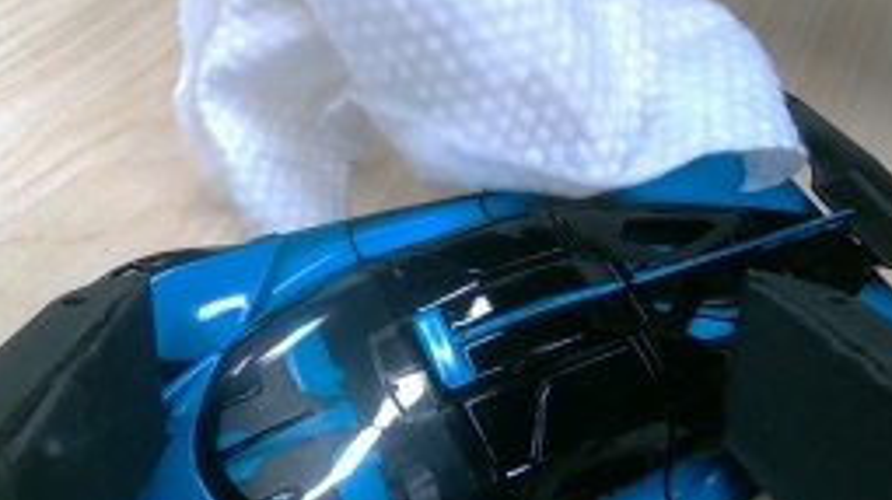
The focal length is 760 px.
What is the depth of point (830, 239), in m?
0.111
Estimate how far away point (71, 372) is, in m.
0.068
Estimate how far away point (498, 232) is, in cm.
11.4
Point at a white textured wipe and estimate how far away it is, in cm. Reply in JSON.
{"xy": [400, 8], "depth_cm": 11.8}
